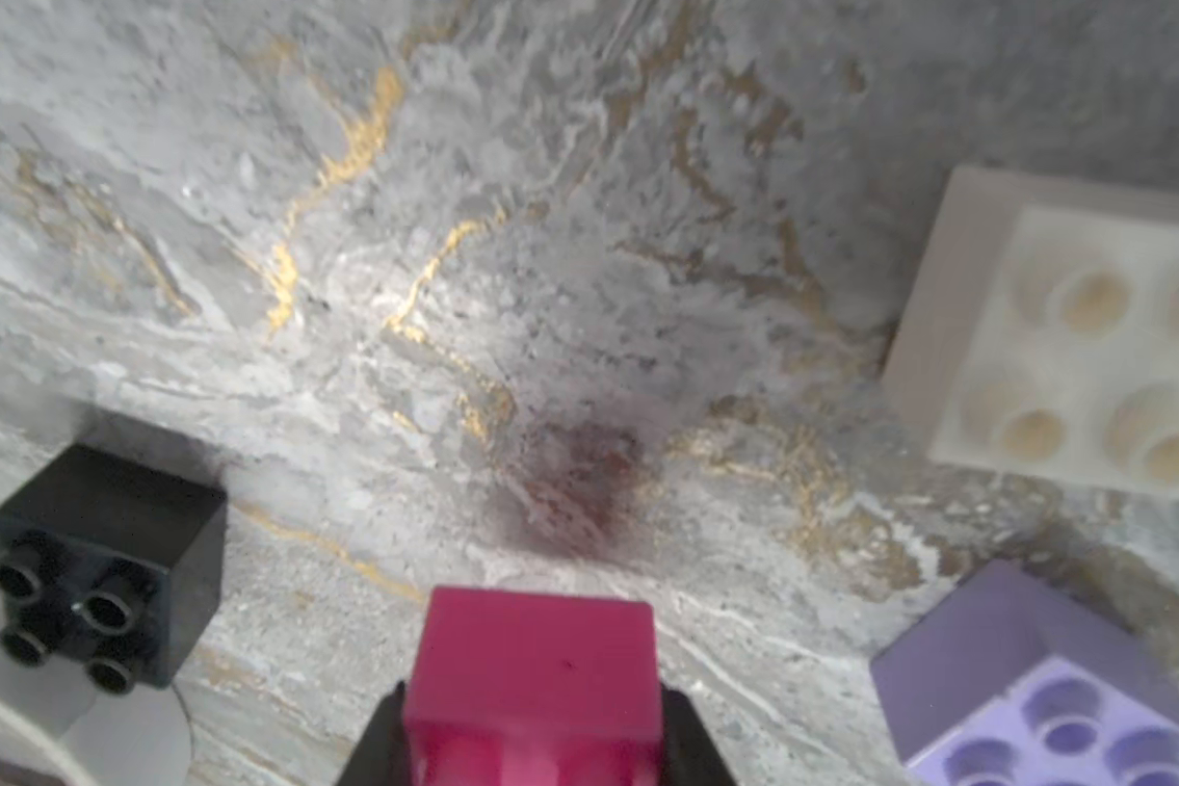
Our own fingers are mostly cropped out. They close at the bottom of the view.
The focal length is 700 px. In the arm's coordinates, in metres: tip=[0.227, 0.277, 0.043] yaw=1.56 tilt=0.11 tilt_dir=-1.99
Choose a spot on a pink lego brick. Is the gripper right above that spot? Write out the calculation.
Pink lego brick: pixel (534, 731)
Where the gripper would land: (544, 735)
Gap right in the image ≈ 0.000 m
Gap up in the image ≈ 0.009 m
Image right, in the arm's axes = (cos(yaw), sin(yaw)) = (cos(1.56), sin(1.56)) = (0.011, 1.000)
Image up, in the arm's axes = (-sin(yaw), cos(yaw)) = (-1.000, 0.011)
Move = gap right × image right + gap up × image up = 0.000 × (0.011, 1.000) + 0.009 × (-1.000, 0.011) = (-0.009, 0.000) m
Goal = tip + move = (0.227, 0.277) + (-0.009, 0.000) = (0.218, 0.277) m
Distance to move = √((-0.009)² + 0.000²) = 0.009 m
Lined up (within 0.02 m)? 0.009 < 0.02, so yes
